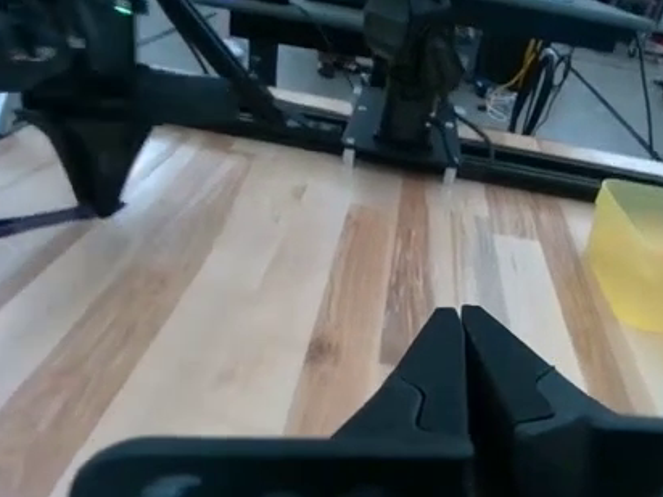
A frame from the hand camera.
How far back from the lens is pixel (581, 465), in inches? 1.8 in
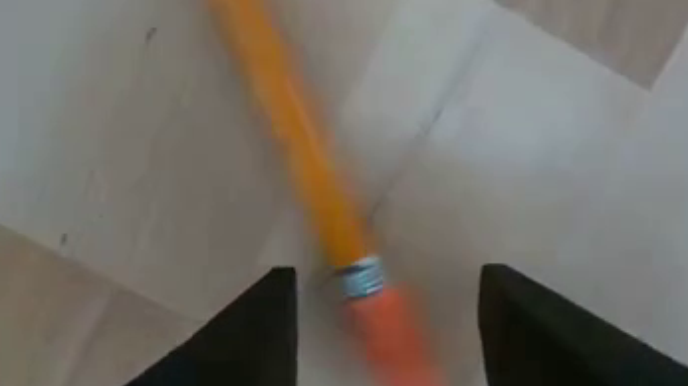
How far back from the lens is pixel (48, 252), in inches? 4.2 in
